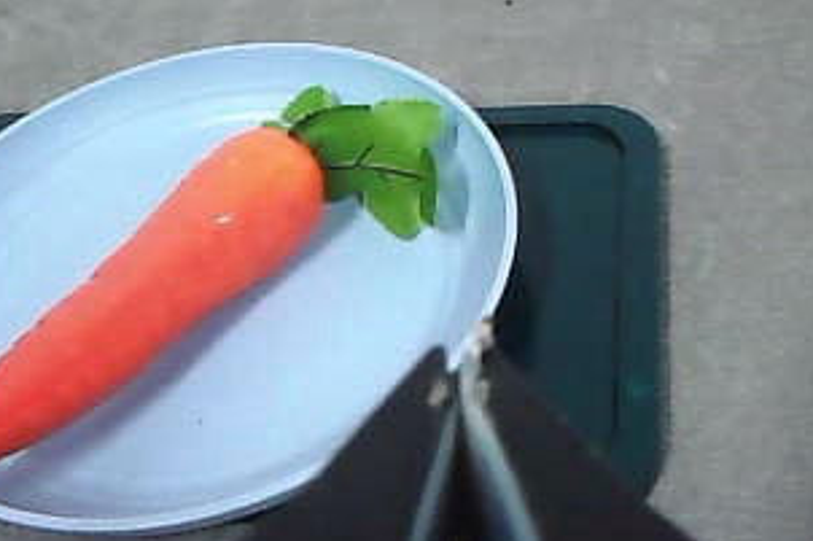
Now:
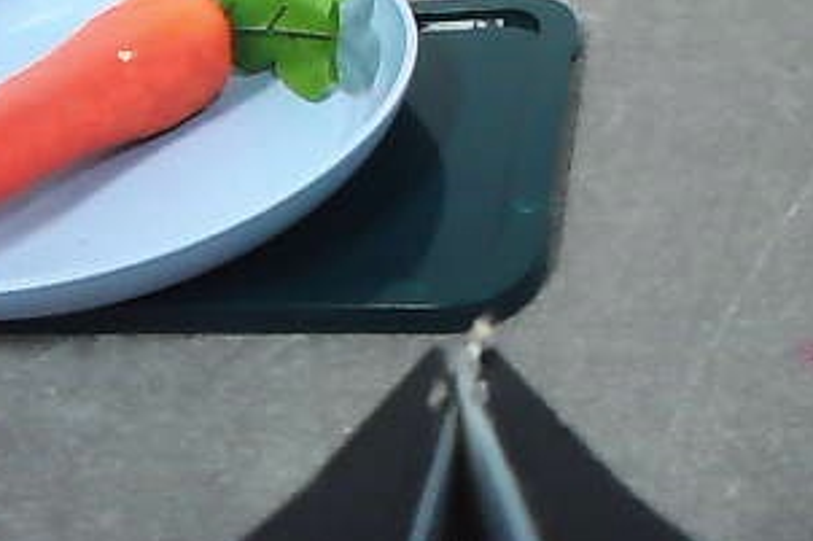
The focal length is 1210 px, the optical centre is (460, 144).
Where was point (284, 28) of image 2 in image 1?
[371, 163]
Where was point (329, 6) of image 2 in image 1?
[420, 148]
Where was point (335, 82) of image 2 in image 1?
[426, 220]
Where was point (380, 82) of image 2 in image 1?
[474, 226]
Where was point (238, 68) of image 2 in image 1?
[327, 202]
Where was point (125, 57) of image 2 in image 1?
[224, 222]
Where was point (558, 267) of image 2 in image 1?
[672, 452]
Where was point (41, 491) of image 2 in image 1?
out of view
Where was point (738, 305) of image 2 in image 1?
out of view
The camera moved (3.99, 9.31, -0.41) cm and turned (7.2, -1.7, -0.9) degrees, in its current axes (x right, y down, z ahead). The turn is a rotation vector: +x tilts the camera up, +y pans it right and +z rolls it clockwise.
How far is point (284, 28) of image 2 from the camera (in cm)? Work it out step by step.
In image 1: (371, 163)
Lens distortion: small
Corrected for the turn = (371, 163) rotated by (-7.2, 1.7, 0.9) degrees = (405, 315)
Shift in y = 315 - 28 = 287 px
Pixels from centre = 315 - 144 = 171 px
Depth = (focal length · move down - pixels from centre · move ahead) / shift = (1210 · 9.31 - 171 · (-0.41)) / 287 = (11265.1 - (-70.11)) / 287 = 11335.21 / 287 = 39.5 cm
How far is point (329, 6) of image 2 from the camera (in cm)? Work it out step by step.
In image 1: (420, 148)
Lens distortion: small
Corrected for the turn = (420, 148) rotated by (-7.2, 1.7, 0.9) degrees = (455, 301)
Shift in y = 301 - 6 = 295 px
Pixels from centre = 301 - 144 = 157 px
Depth = (focal length · move down - pixels from centre · move ahead) / shift = (1210 · 9.31 - 157 · (-0.41)) / 295 = (11265.1 - (-64.37)) / 295 = 11329.47 / 295 = 38.4 cm
